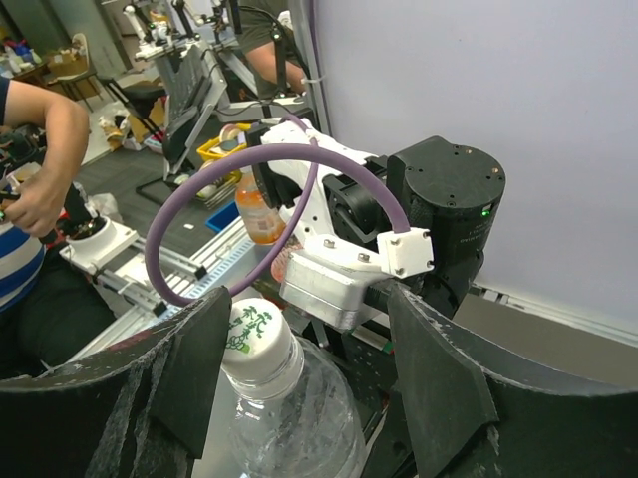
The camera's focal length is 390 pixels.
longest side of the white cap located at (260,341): 0.04 m
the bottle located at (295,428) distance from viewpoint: 0.16 m
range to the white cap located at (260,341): 0.14 m
